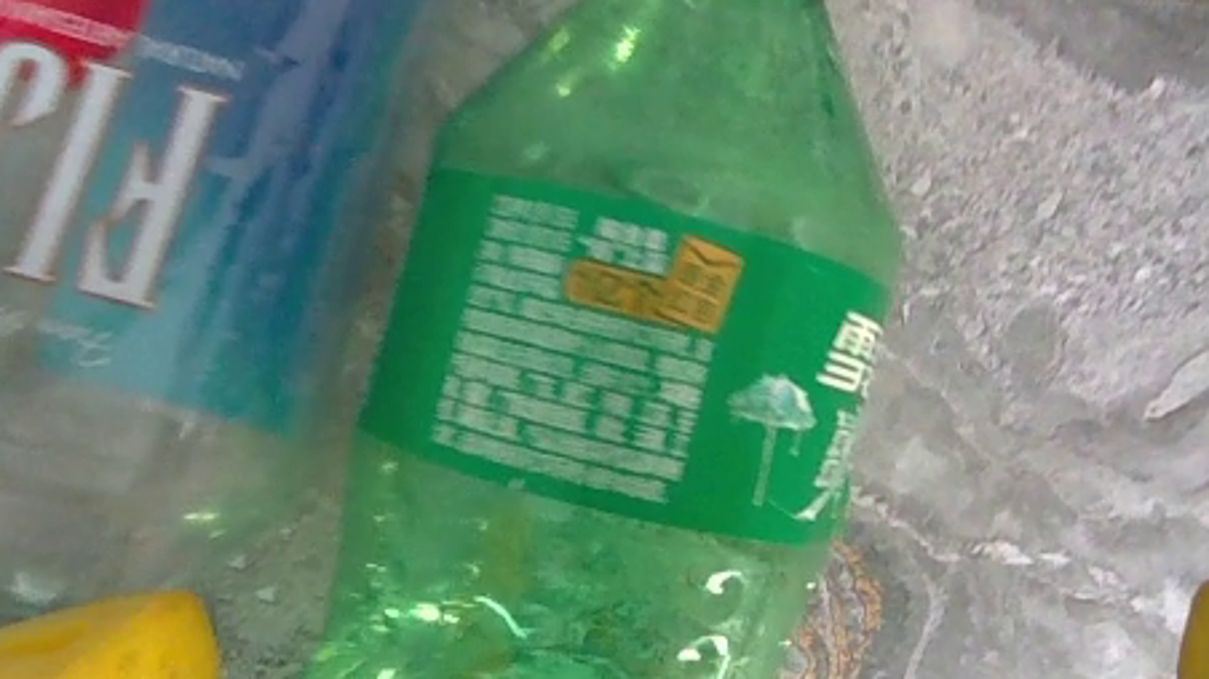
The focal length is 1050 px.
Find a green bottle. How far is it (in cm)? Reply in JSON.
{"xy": [597, 503], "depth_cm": 10.4}
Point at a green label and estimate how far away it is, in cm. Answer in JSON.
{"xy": [603, 351], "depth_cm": 10.5}
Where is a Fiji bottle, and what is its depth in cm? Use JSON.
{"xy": [97, 177], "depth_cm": 10.7}
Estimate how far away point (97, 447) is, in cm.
10.7
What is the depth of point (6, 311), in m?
0.104
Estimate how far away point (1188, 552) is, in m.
0.177
